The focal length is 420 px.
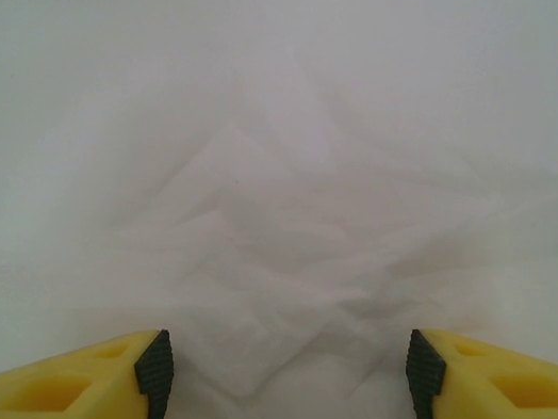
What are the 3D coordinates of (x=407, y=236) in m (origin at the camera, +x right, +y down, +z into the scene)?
(0.029, 0.006, 0.094)

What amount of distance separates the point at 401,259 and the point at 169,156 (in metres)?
0.063

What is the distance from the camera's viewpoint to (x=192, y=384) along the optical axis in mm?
94

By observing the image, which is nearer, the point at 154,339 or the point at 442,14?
the point at 154,339

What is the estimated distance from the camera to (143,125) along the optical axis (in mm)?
112

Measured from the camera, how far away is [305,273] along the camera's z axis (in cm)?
9.6

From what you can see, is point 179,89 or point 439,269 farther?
point 179,89

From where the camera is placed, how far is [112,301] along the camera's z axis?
3.91 inches

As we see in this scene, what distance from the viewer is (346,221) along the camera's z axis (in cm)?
9.8

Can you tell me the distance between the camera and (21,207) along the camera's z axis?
10.7 centimetres

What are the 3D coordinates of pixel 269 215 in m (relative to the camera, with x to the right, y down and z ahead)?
(-0.002, 0.001, 0.102)

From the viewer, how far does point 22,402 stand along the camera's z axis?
0.069 m

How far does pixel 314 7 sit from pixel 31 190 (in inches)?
3.59

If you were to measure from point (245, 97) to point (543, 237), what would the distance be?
0.079 m

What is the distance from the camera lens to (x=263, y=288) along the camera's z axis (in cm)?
9.7

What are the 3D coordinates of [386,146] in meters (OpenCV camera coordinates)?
(0.026, -0.015, 0.101)

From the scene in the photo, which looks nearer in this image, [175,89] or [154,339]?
[154,339]

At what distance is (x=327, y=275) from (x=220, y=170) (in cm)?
3.8

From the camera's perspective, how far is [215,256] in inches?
3.96

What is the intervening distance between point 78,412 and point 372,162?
77mm
